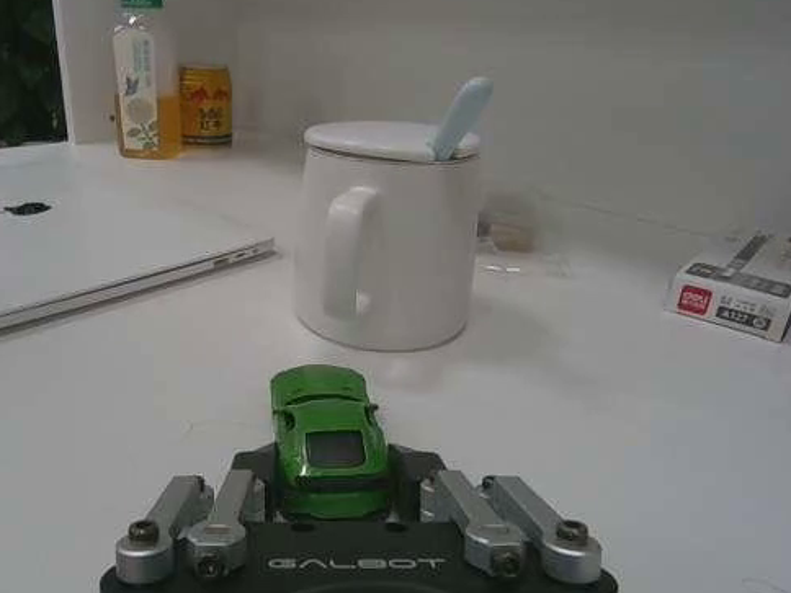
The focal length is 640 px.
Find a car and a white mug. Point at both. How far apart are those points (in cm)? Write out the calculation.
Car: at (326, 415), depth ≈ 21.3 cm
White mug: at (384, 236), depth ≈ 28.0 cm
Offset across the image ≈ 7.4 cm
Depth offset = 28.0 − 21.3 = 6.7 cm
Total distance = √(offset across the image² + depth offset²) = √(7.4² + 6.7²) = 10.0 cm
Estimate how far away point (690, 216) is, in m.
0.502
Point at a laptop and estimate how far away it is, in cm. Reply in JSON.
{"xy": [35, 242], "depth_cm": 39.8}
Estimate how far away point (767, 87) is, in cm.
44.5
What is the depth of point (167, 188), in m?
0.568
